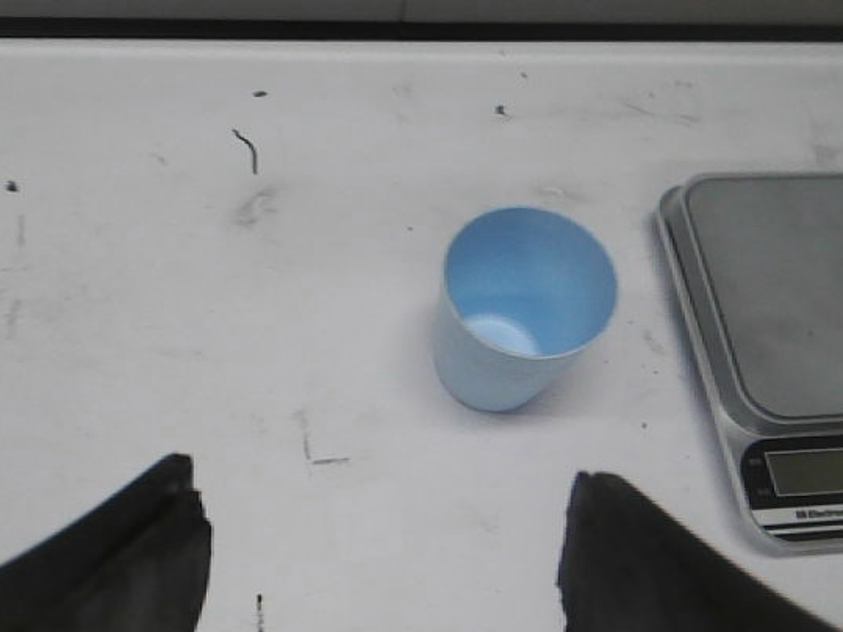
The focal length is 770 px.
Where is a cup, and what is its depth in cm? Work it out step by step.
Position in the image: (529, 290)
Edge pixels: (438, 374), (583, 229)
Span in pixels = sqrt((583 - 438)^2 + (374 - 229)^2) = 205 px
Real span ≈ 9.7 cm
Depth = focal length * real span / span in pixels = 770 * 9.7 / 205 = 36.4 cm
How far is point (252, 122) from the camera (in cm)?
45.3
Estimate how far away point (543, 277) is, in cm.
37.3
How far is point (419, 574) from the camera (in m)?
0.342
